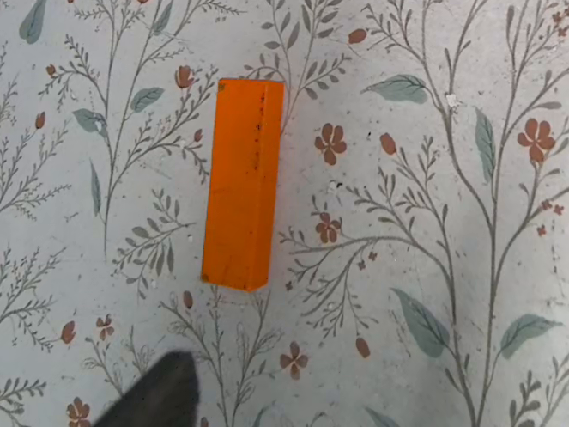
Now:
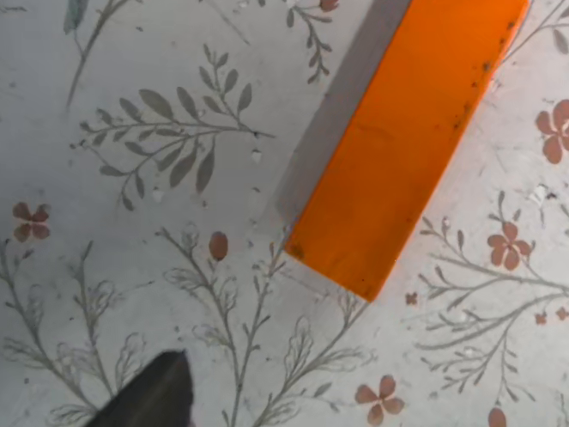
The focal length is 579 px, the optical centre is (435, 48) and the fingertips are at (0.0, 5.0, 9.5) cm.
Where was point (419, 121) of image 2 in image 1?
[239, 174]
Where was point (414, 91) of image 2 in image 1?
[231, 160]
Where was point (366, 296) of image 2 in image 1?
[257, 292]
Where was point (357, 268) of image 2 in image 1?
[237, 273]
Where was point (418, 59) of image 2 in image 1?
[228, 141]
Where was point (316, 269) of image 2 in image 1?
[232, 288]
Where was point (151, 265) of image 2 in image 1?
[160, 326]
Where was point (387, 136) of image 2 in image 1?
[229, 191]
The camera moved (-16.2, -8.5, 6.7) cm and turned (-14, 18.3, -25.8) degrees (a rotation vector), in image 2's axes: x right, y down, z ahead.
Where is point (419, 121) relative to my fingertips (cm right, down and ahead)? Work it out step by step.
In image 1: (239, 174)
Lens distortion: small
Corrected for the turn = (239, 174) rotated by (14, -18.3, 25.8) degrees = (-5, -118)
Parallax in x = -5 - 419 = -424 px
Pixels from centre = -5 - 435 = -440 px
Depth = (focal length * move right - pixels from centre * move ahead) / parallax = (579 * (-16.2) - (-440) * 6.7) / (-424) = (-9379.8 - (-2948)) / (-424) = -6431.8 / (-424) = 15.2 cm
Right of the camera = (x - centre x) * depth / focal length = (419 - 435) * 15.2 / 579 = -0.4 cm
Down from the camera = (y - centre y) * depth / focal length = (121 - 48) * 15.2 / 579 = 1.9 cm
From the fingertips = (right, down, depth) - fingertips = (-0.4, 1.9, 15.2) - (0.0, 5.0, 9.5) = (-0.4, -3.1, 5.7) cm
Between the fingers? no
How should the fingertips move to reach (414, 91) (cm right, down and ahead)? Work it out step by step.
In image 1: (231, 160)
Lens distortion: small
Corrected for the turn = (231, 160) rotated by (14, -18.3, 25.8) degrees = (-10, -138)
Parallax in x = -10 - 414 = -424 px
Pixels from centre = -10 - 435 = -445 px
Depth = (focal length * move right - pixels from centre * move ahead) / parallax = (579 * (-16.2) - (-445) * 6.7) / (-424) = (-9379.8 - (-2981.5)) / (-424) = -6398.3 / (-424) = 15.1 cm
Right of the camera = (x - centre x) * depth / focal length = (414 - 435) * 15.1 / 579 = -0.5 cm
Down from the camera = (y - centre y) * depth / focal length = (91 - 48) * 15.1 / 579 = 1.1 cm
From the fingertips = (right, down, depth) - fingertips = (-0.5, 1.1, 15.1) - (0.0, 5.0, 9.5) = (-0.5, -3.9, 5.6) cm
Between the fingers? no
